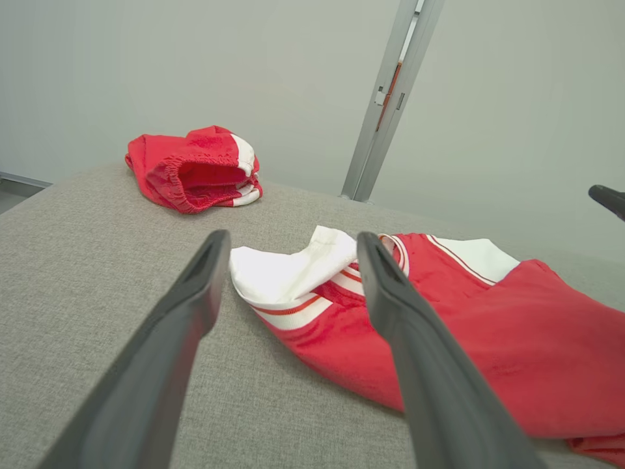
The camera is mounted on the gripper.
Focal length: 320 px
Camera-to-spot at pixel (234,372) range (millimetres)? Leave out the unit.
207
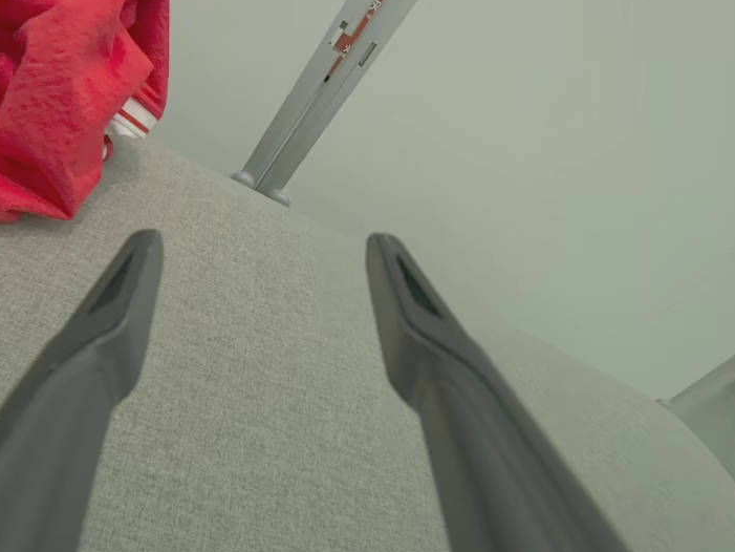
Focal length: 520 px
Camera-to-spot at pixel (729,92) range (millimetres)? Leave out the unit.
820
